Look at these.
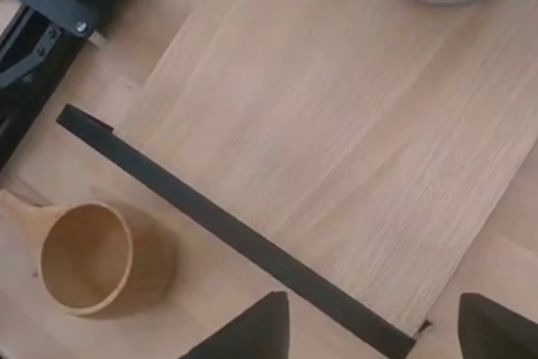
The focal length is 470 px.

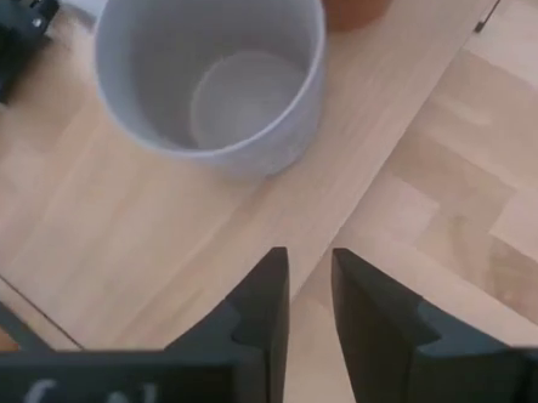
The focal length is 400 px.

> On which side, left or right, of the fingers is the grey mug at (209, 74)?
Left.
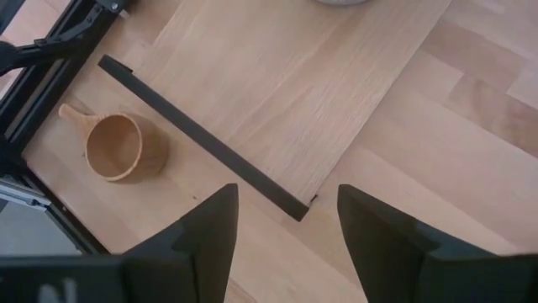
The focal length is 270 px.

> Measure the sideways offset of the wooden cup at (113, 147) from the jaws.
Left 228mm.
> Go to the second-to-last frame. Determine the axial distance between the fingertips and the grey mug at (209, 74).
~167mm.
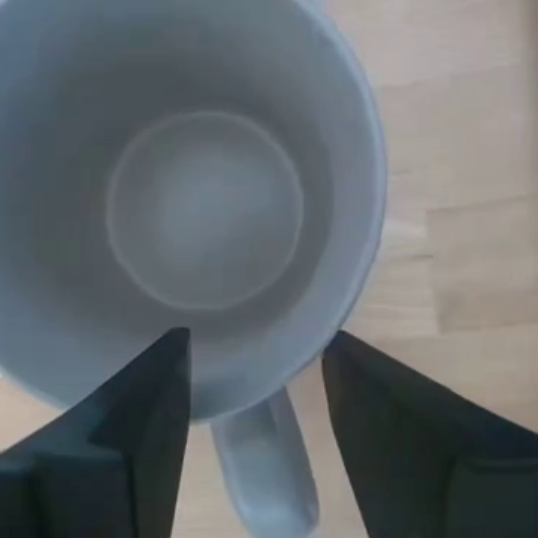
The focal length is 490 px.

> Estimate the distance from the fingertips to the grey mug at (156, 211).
~73mm.
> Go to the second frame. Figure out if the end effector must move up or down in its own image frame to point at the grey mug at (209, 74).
Up.
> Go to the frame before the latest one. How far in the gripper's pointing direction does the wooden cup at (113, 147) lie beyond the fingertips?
~265mm.
